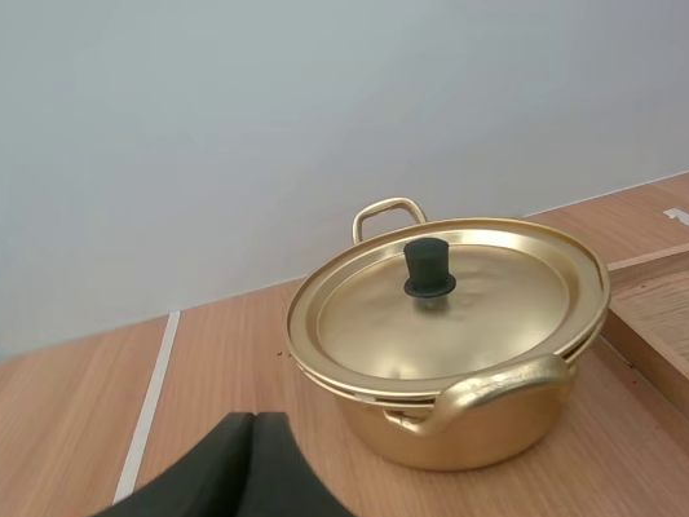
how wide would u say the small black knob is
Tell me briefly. It measures about 2.0 cm.
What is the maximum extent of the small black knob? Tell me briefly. Estimated 3.2 cm.
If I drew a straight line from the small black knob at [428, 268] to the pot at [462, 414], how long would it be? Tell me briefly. roughly 9.1 cm
